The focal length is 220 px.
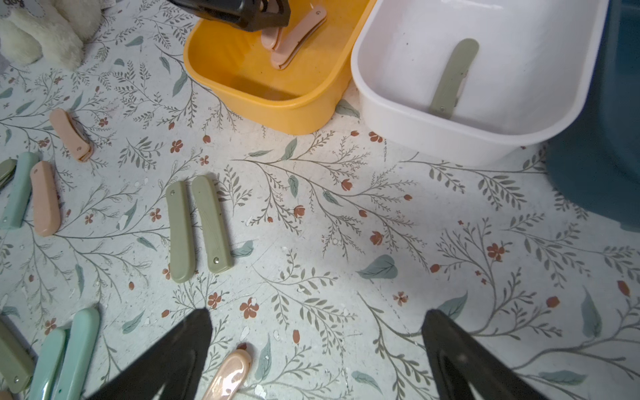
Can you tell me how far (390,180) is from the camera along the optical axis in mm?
223

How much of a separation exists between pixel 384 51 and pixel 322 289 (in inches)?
9.78

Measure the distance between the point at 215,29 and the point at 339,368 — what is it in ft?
1.119

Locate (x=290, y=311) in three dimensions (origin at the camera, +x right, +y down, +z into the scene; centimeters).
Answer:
(-2.4, 9.6, 20.1)

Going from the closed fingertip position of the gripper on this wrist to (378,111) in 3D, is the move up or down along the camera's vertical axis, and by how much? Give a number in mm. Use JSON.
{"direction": "up", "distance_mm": 116}

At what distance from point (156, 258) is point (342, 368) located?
21.0cm

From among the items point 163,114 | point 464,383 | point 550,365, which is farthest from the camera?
point 163,114

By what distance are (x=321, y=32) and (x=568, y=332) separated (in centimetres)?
36.7

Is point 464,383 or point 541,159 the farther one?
point 541,159

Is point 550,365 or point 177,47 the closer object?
point 550,365

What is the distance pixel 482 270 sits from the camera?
188mm

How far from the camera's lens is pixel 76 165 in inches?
11.42

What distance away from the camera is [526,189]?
201 mm

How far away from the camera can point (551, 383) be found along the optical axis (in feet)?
0.525

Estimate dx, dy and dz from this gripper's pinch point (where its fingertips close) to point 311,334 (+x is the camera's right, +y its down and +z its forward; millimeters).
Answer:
(-5, 60, 98)

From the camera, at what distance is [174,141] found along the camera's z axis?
10.99 inches

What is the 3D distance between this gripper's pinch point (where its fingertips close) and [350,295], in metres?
0.111

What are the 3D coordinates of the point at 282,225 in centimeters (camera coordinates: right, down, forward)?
(-3.4, 2.7, 22.7)

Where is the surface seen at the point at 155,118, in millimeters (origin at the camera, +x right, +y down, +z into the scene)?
(-213, -95, 295)

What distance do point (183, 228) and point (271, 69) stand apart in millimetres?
205

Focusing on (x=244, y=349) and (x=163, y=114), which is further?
(x=163, y=114)

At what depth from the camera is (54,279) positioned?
0.245 m

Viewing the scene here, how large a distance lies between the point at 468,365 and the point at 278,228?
180 mm

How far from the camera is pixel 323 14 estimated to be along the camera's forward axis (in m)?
0.288

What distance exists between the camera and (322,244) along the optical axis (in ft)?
0.704

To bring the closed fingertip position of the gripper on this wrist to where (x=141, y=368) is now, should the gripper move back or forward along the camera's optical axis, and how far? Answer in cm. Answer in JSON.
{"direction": "back", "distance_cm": 3.2}

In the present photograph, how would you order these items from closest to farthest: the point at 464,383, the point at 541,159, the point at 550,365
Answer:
1. the point at 464,383
2. the point at 550,365
3. the point at 541,159
